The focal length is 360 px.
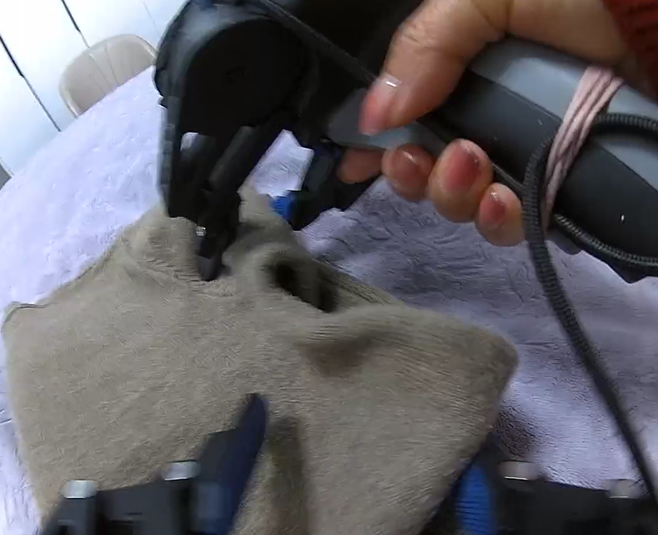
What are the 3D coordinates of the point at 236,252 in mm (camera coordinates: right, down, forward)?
(-50, -9, 190)

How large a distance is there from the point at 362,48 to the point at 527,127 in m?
0.057

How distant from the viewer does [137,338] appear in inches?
7.34

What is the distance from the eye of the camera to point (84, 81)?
127.7 cm

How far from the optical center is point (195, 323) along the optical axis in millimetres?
180

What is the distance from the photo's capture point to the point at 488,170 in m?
0.093

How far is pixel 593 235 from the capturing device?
76 mm

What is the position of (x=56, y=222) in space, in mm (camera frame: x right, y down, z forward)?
(-386, -75, 403)

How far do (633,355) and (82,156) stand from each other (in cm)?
80.8

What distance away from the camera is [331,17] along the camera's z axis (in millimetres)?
96

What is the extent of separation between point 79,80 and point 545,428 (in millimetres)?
2006

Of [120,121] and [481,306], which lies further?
[120,121]

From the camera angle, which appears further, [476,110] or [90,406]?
[90,406]

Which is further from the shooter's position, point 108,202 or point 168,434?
point 108,202

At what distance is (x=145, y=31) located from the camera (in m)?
1.456

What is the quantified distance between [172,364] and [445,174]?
0.153 m

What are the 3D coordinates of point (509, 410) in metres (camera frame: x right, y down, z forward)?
(0.079, 0.061, 0.135)

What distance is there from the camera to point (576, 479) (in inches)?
4.11

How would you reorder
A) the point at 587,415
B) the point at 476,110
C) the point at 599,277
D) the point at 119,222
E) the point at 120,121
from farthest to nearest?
the point at 120,121
the point at 119,222
the point at 599,277
the point at 587,415
the point at 476,110

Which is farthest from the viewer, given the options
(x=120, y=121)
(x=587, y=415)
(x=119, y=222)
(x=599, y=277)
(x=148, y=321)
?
(x=120, y=121)

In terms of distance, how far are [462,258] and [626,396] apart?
0.115 metres

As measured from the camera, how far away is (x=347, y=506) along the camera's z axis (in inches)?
3.93

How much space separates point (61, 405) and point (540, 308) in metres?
0.283
